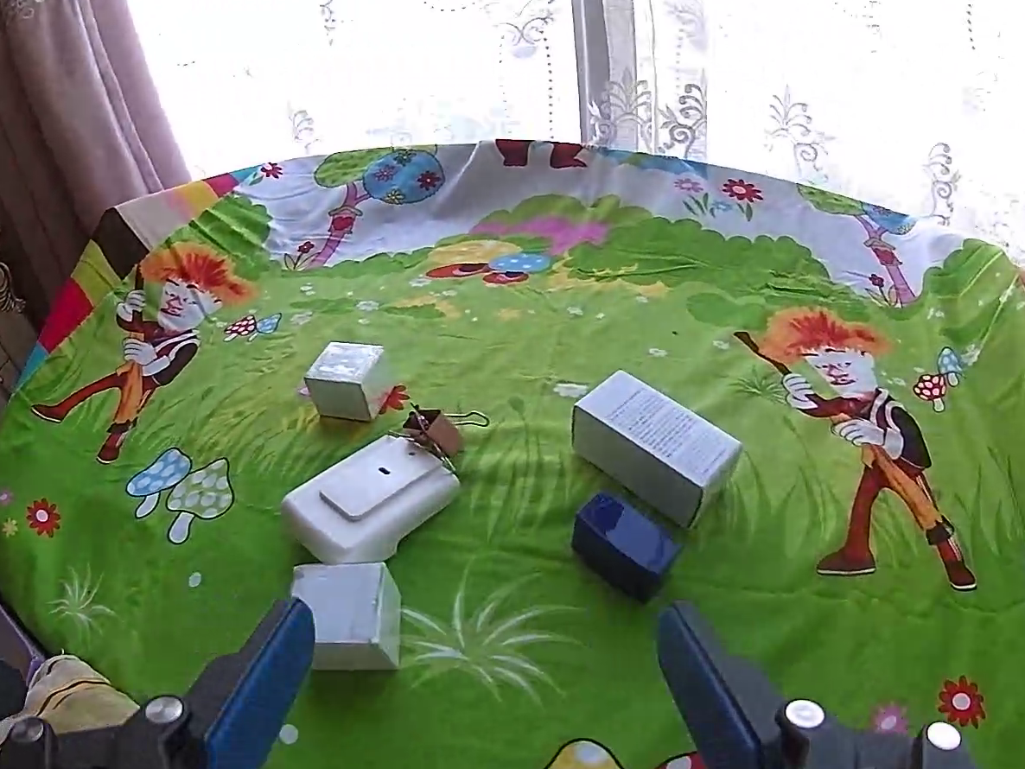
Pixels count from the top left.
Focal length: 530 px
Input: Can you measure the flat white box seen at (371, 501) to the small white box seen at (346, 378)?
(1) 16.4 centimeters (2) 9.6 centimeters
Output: 2
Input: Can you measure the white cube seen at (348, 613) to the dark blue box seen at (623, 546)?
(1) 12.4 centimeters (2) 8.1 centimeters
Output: 1
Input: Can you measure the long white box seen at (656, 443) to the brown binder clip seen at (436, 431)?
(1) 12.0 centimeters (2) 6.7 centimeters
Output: 1
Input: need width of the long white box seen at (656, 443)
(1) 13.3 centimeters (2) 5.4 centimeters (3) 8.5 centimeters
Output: 2
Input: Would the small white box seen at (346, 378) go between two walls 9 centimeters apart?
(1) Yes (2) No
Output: 1
